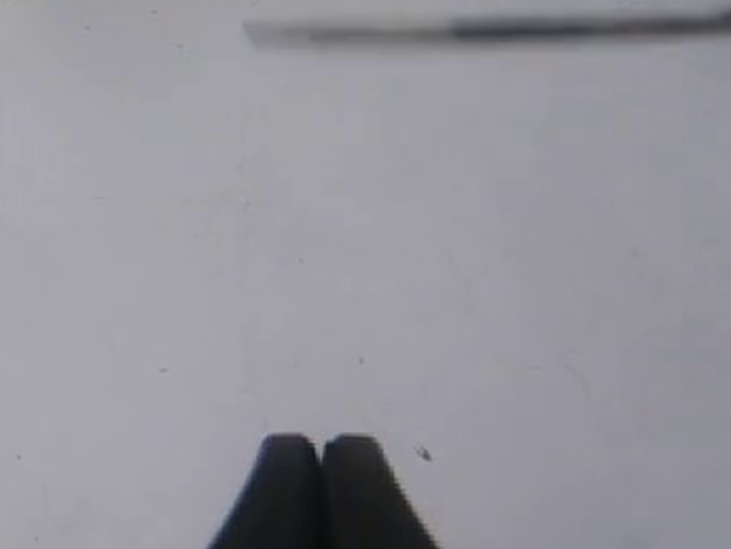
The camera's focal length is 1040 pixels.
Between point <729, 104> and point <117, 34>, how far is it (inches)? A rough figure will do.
My estimate is 10 in.

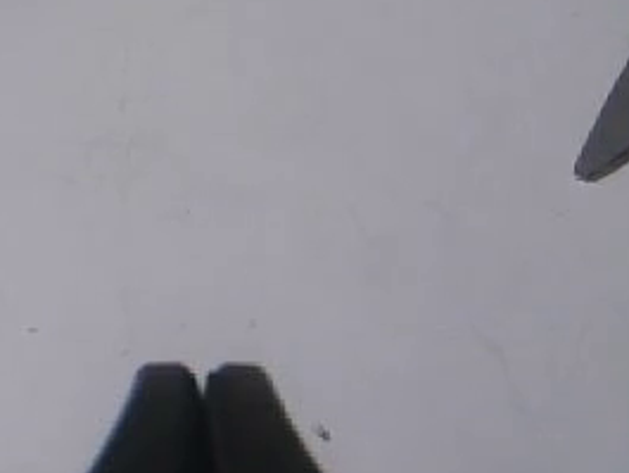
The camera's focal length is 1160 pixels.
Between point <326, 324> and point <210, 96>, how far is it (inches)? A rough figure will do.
My estimate is 4 in.

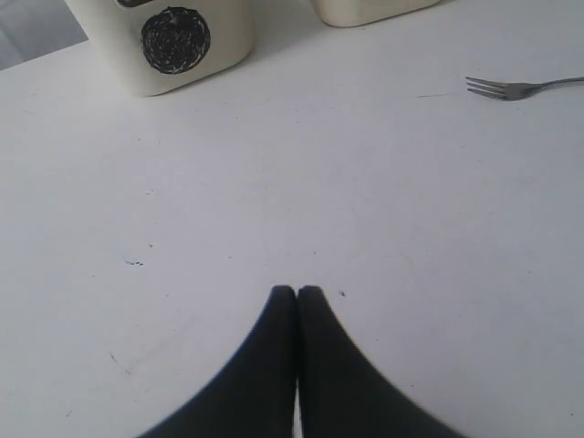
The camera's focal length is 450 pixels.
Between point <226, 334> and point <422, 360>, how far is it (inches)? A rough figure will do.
My estimate is 4 in.

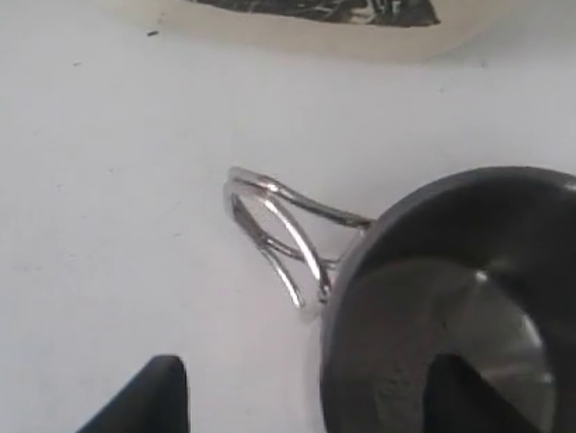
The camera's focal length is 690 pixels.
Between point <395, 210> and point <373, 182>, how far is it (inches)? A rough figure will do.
My estimate is 3 in.

